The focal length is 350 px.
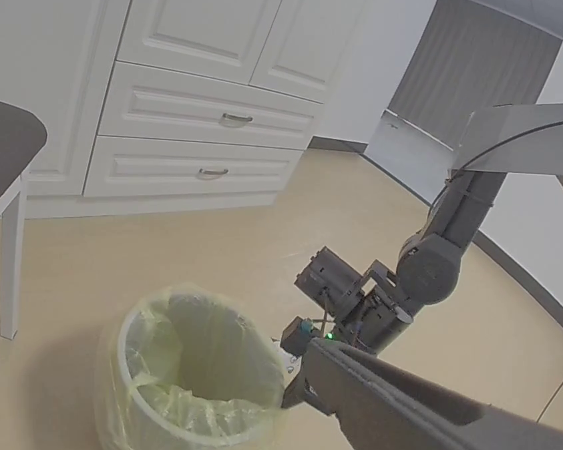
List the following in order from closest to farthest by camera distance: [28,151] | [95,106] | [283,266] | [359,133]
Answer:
1. [28,151]
2. [95,106]
3. [283,266]
4. [359,133]

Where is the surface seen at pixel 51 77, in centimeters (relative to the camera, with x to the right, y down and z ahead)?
(-43.3, -28.9, 53.1)

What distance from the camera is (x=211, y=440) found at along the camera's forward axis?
34.7cm

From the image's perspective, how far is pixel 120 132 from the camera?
2.393 ft

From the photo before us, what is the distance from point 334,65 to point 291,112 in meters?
0.221

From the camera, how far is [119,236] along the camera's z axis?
2.806ft

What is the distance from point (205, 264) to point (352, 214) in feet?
3.249

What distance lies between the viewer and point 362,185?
2.218 m

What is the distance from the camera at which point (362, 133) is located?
2776 mm

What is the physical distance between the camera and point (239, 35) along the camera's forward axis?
78.1cm

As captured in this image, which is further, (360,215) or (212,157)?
(360,215)

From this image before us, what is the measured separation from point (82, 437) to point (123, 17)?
0.779 m

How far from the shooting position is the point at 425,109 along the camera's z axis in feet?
19.044

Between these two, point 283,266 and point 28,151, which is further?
point 283,266

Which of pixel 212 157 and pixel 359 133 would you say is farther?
pixel 359 133

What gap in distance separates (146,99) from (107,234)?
0.373m

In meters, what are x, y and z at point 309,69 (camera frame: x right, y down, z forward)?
(0.107, -0.470, 1.043)

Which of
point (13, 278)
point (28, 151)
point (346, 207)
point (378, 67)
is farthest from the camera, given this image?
point (378, 67)

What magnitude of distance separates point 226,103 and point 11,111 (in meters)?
0.657

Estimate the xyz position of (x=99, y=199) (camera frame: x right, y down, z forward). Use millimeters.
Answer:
(-468, -61, 822)

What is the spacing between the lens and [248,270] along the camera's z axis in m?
1.026

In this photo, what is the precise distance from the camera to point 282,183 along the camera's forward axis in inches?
53.16

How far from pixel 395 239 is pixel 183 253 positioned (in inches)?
46.00
